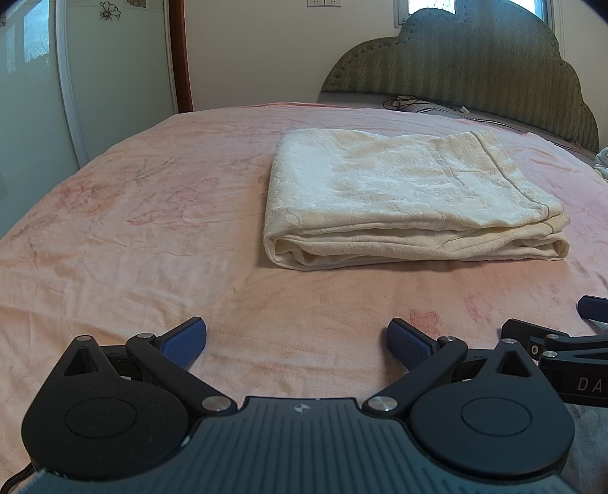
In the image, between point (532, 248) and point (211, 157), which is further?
point (211, 157)

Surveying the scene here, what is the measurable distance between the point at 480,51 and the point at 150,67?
165.0 centimetres

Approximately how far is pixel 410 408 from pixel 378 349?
0.07 metres

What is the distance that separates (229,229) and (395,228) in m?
0.12

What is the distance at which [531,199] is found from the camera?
20.1cm

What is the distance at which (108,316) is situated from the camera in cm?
14.2

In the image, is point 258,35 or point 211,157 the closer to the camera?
point 211,157

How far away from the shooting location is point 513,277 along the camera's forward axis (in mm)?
169

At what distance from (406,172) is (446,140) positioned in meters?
0.10

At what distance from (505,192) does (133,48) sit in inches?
53.51

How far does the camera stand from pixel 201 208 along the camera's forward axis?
0.790ft

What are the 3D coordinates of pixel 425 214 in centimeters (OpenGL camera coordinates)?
(7.5, 2.4, -16.0)

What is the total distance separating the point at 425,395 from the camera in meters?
0.06

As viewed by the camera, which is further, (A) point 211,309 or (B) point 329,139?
(B) point 329,139

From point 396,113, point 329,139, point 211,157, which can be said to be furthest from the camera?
point 396,113

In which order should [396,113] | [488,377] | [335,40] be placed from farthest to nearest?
1. [335,40]
2. [396,113]
3. [488,377]

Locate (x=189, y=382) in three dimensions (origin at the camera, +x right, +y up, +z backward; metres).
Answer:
(-0.030, -0.035, -0.067)

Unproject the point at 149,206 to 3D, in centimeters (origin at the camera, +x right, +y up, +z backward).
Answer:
(-14.7, 4.6, -24.6)

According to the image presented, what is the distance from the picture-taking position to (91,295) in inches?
6.06

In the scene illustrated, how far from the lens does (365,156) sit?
0.28 metres

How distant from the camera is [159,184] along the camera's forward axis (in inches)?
11.29

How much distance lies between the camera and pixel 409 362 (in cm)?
10.7

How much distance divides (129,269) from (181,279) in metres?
0.05
